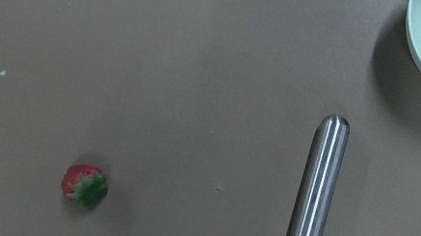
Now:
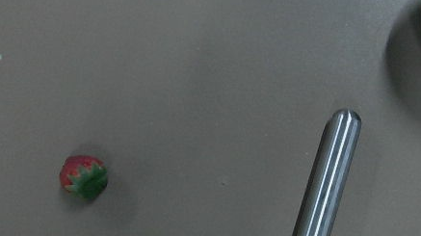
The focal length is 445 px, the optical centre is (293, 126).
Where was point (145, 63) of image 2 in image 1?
[142, 75]
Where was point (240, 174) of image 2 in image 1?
[234, 180]
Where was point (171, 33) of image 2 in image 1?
[165, 46]
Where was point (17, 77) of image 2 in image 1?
[21, 91]
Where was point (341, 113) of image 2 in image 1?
[330, 119]
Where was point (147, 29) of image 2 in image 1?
[143, 42]
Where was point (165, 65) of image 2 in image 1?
[160, 77]
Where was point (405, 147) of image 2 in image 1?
[393, 150]
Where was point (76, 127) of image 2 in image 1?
[77, 138]
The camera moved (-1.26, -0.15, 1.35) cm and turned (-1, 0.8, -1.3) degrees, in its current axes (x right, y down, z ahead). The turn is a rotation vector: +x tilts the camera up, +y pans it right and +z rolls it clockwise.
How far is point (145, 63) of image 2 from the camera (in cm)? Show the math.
In image 1: (142, 75)
Lens distortion: small
Corrected for the turn = (142, 75) rotated by (1, -0.8, 1.3) degrees = (136, 63)
Parallax in x = 136 - 145 = -9 px, too small to triangulate
Estimated depth ≈ 35.7 cm
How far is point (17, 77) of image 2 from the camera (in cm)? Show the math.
In image 1: (21, 91)
Lens distortion: small
Corrected for the turn = (21, 91) rotated by (1, -0.8, 1.3) degrees = (13, 77)
Parallax in x = 13 - 17 = -4 px, too small to triangulate
Estimated depth ≈ 35.2 cm
